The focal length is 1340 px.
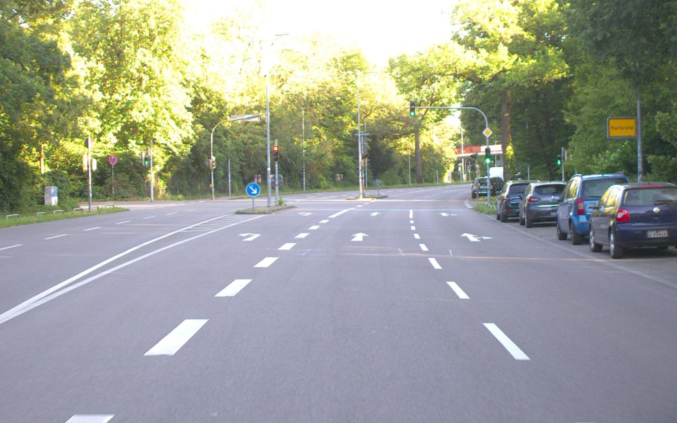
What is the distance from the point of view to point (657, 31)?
4153 cm

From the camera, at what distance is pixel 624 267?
23.7 metres

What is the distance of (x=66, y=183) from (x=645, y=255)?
160ft

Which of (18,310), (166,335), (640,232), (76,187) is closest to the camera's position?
(166,335)

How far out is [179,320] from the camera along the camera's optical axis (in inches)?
572

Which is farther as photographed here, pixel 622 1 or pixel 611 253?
pixel 622 1

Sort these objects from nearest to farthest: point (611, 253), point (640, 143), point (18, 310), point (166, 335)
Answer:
point (166, 335) → point (18, 310) → point (611, 253) → point (640, 143)

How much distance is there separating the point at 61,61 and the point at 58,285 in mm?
33578

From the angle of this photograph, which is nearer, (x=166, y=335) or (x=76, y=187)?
(x=166, y=335)

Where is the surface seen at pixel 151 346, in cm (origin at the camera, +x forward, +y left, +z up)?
(1239, 173, -124)

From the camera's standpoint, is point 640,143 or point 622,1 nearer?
point 622,1

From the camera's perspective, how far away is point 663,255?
88.2ft

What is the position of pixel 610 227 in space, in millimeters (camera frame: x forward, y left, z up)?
(27761, -5645, -322)

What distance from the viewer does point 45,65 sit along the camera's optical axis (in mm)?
55281

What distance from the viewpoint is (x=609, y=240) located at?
28.3 m

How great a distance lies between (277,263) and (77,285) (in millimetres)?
5932

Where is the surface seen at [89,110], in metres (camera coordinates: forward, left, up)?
(63.30, 11.79, 4.78)

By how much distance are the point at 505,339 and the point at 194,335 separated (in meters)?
3.05

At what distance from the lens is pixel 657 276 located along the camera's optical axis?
21443 mm

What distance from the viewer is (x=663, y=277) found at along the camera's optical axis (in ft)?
70.0

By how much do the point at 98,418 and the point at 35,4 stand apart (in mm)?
50248

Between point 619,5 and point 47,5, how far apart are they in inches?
1020

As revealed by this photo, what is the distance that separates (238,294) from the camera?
59.1 ft
